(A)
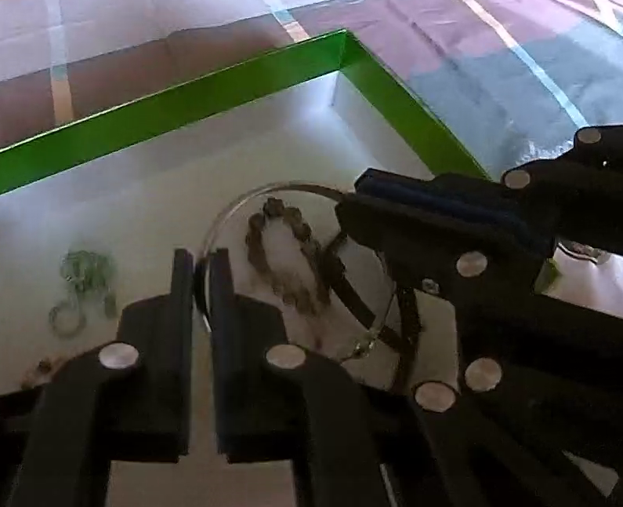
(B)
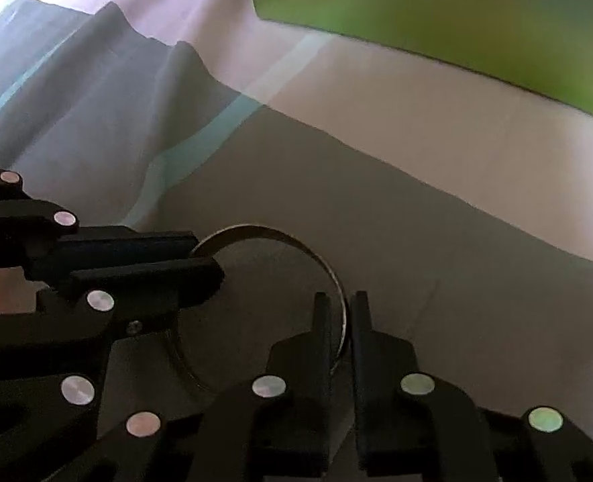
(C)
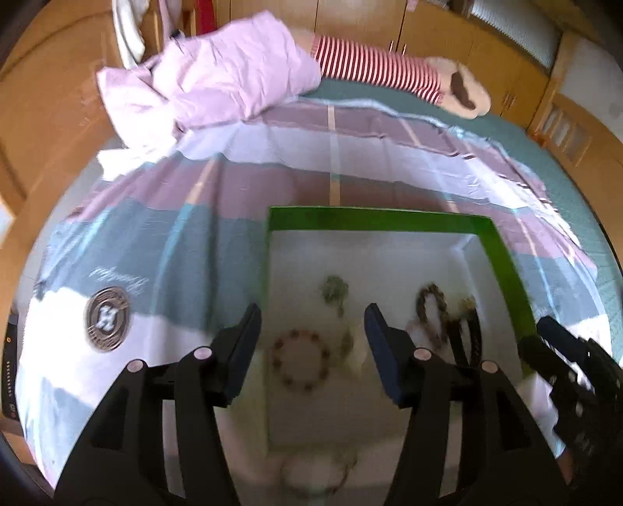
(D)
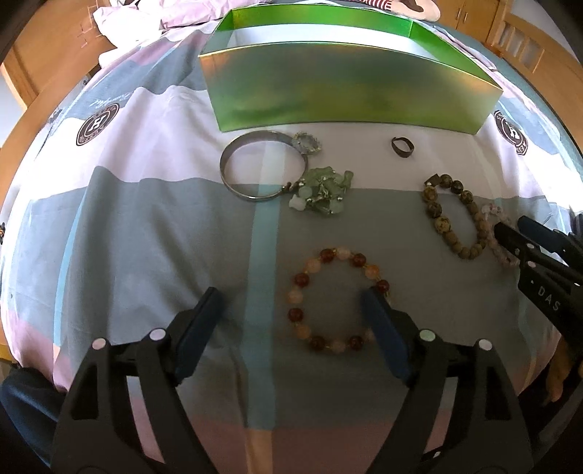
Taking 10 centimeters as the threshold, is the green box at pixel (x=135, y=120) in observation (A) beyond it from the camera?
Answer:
yes
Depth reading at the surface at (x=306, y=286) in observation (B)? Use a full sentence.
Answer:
The camera is separated from the surface at (x=306, y=286) in observation (B) by 14.3 centimeters.
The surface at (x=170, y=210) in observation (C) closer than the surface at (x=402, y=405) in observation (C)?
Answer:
no
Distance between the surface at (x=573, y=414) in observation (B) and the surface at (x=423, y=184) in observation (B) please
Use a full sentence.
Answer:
The distance separating the surface at (x=573, y=414) in observation (B) and the surface at (x=423, y=184) in observation (B) is roughly 10.3 centimeters.
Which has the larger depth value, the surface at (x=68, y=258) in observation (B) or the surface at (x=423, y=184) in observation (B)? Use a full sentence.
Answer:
Of the surface at (x=68, y=258) in observation (B) and the surface at (x=423, y=184) in observation (B), the camera is farther from the surface at (x=423, y=184) in observation (B).
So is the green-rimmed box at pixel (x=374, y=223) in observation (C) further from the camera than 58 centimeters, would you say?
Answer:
no
